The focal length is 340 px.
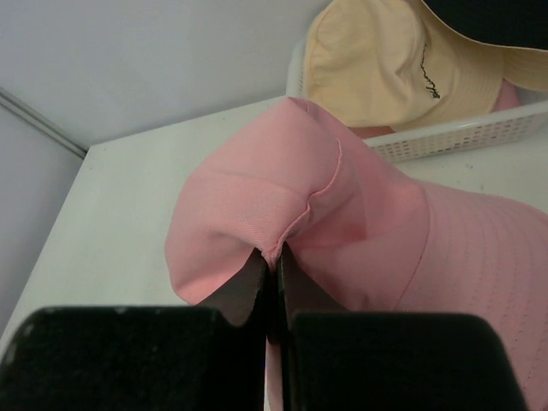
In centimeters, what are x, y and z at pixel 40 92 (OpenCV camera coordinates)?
(-56.1, -27.1, 78.2)

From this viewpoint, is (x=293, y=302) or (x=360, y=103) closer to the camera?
(x=293, y=302)

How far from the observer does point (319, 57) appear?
0.43 metres

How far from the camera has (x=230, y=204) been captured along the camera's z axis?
0.478 feet

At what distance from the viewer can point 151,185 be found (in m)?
0.74

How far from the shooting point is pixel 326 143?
0.558 ft

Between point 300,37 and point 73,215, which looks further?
point 73,215

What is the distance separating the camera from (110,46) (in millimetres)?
641

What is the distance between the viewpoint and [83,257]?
728mm

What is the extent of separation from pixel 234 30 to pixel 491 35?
0.41m

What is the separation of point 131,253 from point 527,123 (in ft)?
2.22

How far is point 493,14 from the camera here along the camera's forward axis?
32.8 centimetres

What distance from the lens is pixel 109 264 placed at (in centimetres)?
68.1

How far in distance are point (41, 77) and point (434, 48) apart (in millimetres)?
796

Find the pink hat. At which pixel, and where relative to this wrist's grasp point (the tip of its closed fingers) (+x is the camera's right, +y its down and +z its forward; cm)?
[342, 206], offset (3.4, -1.7, 2.1)

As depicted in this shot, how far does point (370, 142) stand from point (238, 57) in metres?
0.35

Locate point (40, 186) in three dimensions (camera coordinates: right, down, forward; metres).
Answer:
(-0.620, -0.056, 0.865)

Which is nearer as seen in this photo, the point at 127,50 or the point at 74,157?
the point at 127,50
